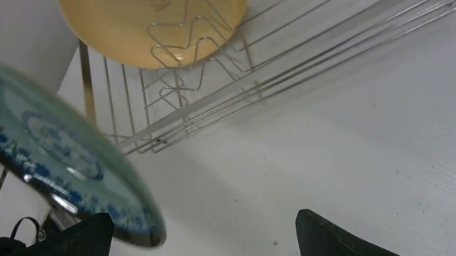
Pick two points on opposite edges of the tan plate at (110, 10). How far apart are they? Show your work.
Physical size ~ 19.3 cm
Edge pixels: (66, 20), (241, 20)
Apparent size = 241 - 66 = 175 px
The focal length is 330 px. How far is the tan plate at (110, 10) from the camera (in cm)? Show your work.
Distance = focal length * physical size / apparent size = 330 * 19.3 / 175 = 36.4 cm
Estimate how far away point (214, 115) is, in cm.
42.6
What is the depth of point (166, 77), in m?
0.472
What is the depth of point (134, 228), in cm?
21.2
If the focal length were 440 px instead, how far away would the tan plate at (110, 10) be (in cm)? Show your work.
Distance = focal length * physical size / apparent size = 440 * 19.3 / 175 = 48.5 cm
